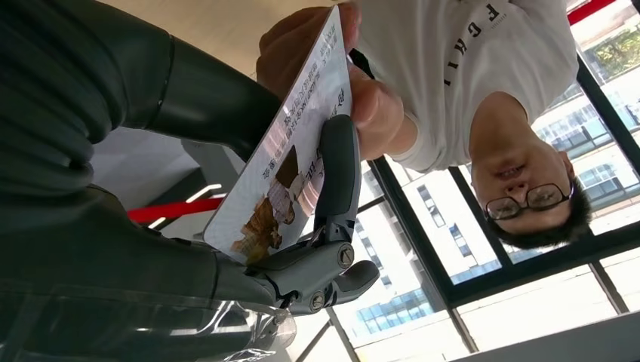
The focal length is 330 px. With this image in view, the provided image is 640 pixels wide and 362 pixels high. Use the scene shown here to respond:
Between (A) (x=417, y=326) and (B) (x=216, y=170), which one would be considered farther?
(A) (x=417, y=326)

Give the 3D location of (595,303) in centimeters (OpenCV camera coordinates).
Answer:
(271.8, 117.1, 317.5)

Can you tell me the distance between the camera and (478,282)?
347.2cm

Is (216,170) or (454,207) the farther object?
(454,207)

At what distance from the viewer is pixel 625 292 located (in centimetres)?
305.9

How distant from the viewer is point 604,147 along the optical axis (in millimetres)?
3043

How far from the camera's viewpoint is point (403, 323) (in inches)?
153.85

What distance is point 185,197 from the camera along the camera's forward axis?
3.421 meters

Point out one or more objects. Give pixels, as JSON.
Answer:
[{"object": "ID card", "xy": [282, 154]}]

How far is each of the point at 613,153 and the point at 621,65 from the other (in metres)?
0.801

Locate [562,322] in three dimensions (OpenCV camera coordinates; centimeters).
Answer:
(247.4, 140.0, 327.3)

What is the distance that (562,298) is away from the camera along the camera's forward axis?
326.7cm

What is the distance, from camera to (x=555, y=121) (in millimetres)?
3169

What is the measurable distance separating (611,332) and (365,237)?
2.422 m

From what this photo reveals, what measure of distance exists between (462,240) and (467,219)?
9.07 inches

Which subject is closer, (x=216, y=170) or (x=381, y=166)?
(x=216, y=170)

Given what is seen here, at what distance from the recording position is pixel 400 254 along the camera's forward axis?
12.725 ft

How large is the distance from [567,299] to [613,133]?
1666 millimetres
